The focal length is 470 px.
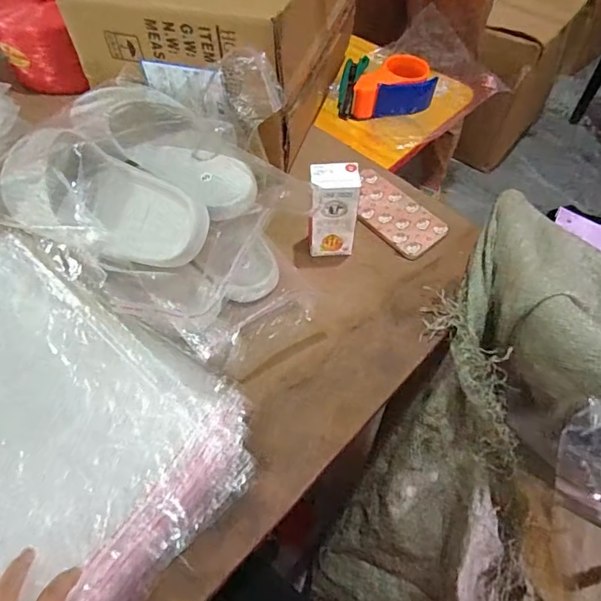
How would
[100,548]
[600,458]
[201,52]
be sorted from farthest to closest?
[201,52] → [100,548] → [600,458]

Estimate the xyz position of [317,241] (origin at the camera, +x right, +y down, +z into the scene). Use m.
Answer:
(0.021, -0.075, 0.591)

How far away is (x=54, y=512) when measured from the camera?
421 millimetres

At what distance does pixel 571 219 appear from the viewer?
0.74 m

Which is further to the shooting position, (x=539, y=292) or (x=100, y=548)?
(x=539, y=292)

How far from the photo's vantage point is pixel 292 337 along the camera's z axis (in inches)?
21.97

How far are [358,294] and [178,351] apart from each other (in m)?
0.23

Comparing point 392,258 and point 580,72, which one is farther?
point 580,72

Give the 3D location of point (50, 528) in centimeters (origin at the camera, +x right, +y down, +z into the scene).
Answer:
(-20.9, 19.0, 41.4)

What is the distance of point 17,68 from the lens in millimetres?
769

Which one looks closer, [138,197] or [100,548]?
[100,548]

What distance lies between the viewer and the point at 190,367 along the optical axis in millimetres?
491

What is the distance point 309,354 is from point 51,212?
31.0 cm

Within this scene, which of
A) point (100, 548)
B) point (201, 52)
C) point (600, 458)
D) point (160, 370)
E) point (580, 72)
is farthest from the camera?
point (580, 72)

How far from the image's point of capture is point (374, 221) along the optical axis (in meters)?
0.63

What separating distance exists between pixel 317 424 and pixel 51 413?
0.855 feet

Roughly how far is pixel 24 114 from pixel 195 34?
0.32 meters

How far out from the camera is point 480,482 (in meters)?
0.64

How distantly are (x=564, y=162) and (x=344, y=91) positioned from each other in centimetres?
109.1

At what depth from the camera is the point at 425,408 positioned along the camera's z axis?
619mm

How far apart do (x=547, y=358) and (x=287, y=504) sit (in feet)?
1.05

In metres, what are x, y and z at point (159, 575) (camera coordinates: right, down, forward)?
(-0.123, 0.240, 0.435)

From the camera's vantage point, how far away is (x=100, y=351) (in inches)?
18.96
